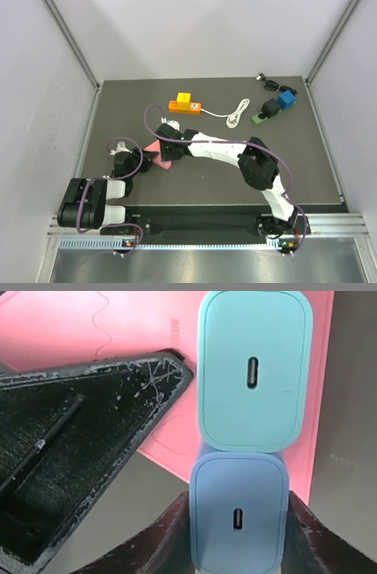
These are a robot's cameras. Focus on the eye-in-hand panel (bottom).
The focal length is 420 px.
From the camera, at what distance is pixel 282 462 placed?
0.402 feet

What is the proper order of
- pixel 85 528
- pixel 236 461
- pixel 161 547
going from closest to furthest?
pixel 161 547, pixel 236 461, pixel 85 528

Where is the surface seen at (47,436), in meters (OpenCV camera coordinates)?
(-0.043, 0.001, 0.138)

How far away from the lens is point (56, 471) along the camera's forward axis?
13.9cm

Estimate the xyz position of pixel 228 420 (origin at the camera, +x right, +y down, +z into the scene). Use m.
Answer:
(0.012, -0.003, 0.119)

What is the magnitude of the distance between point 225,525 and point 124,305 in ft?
0.26

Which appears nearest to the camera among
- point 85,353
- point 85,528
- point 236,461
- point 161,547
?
point 161,547

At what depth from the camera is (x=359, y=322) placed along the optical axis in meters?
0.15

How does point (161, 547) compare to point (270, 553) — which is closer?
point (161, 547)

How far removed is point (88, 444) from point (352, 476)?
0.365 feet

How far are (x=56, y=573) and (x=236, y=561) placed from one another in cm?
20.1

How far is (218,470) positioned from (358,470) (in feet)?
0.27

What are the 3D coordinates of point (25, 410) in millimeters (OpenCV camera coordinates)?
(-50, -7, 137)

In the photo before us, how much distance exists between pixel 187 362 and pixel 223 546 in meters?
0.06

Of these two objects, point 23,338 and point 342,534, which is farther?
point 342,534

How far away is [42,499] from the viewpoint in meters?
0.14

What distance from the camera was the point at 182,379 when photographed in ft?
0.46

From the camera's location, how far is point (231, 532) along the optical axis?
12.9 cm

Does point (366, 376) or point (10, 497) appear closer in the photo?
point (10, 497)

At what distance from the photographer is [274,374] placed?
114 mm

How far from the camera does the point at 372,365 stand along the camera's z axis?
0.519 feet

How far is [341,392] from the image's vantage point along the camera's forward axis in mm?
167

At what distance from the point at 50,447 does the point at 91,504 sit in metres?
0.02
